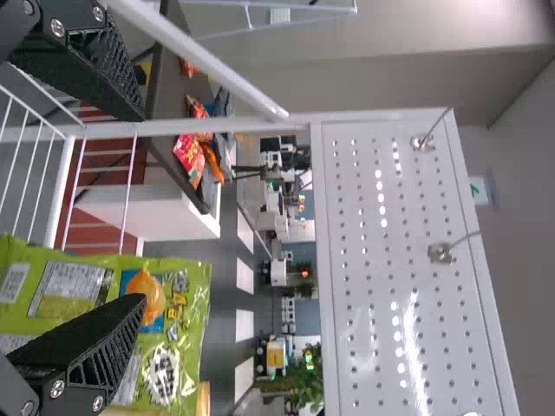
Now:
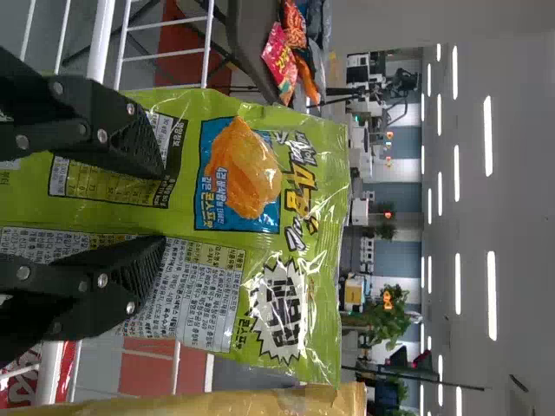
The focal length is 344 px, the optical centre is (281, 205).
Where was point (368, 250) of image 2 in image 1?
[290, 310]
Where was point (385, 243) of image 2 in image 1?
[305, 301]
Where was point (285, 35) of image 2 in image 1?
[194, 132]
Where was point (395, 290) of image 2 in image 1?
[316, 349]
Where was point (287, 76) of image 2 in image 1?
[195, 165]
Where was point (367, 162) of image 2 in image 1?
[283, 224]
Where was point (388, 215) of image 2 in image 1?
[305, 274]
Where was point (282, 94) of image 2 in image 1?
[191, 179]
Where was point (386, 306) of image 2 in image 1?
[308, 366]
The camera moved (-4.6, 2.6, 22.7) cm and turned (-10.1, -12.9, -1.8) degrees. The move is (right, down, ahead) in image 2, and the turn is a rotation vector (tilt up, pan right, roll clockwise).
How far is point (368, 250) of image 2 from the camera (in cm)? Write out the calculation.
Match in image 1: (290, 310)
Lens distortion: small
Without the rotation = (290, 310) rotated by (10.1, 12.9, 1.8) degrees = (365, 250)
Parallax in x = 365 - 368 = -3 px, too small to triangulate
Estimated depth ≈ 772.5 cm
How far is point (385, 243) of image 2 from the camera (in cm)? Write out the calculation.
Match in image 1: (305, 301)
Lens distortion: small
Without the rotation = (305, 301) rotated by (10.1, 12.9, 1.8) degrees = (381, 242)
Parallax in x = 381 - 385 = -4 px, too small to triangulate
Estimated depth ≈ 766.5 cm
